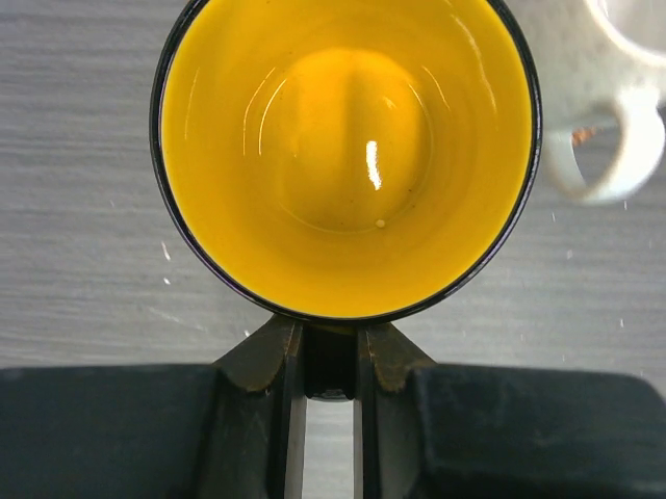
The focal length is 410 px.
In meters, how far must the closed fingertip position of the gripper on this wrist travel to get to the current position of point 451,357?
0.128

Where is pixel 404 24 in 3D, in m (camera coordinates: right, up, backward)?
(0.019, 0.062, -0.110)

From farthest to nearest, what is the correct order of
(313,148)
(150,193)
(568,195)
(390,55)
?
(150,193), (568,195), (313,148), (390,55)

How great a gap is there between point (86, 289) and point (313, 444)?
0.164 metres

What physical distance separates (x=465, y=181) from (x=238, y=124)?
0.069m

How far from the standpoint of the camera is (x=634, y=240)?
237 millimetres

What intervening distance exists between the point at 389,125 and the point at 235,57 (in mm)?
55

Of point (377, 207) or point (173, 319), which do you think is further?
point (173, 319)

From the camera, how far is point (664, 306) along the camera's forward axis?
242mm

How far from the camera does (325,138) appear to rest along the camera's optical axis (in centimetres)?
14.5

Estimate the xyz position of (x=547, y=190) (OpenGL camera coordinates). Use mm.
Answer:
(124, 35, -233)

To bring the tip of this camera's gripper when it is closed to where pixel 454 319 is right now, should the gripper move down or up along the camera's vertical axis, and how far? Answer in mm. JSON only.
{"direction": "down", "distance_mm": 24}

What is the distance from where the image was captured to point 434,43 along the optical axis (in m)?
0.110

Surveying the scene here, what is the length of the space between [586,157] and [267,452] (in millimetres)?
245

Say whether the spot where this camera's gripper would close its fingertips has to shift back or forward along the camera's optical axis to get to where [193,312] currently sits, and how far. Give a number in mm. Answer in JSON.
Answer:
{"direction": "forward", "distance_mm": 89}

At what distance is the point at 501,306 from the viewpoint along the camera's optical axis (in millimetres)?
240

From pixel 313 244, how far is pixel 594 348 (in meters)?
0.209

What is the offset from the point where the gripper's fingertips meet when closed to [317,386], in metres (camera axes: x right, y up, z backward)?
(-0.002, -0.019, 0.041)

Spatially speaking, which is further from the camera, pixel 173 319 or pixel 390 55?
pixel 173 319

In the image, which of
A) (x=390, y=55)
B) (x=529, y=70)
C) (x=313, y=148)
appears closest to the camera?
(x=529, y=70)

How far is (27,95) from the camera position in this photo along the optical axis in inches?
8.77

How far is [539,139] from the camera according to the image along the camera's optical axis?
3.65 inches

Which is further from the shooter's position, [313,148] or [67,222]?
[67,222]

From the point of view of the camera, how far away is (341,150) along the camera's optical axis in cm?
14.6

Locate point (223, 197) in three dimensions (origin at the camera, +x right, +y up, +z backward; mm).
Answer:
(-31, 15, -115)

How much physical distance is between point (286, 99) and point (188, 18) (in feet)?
0.159

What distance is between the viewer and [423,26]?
10.7 centimetres
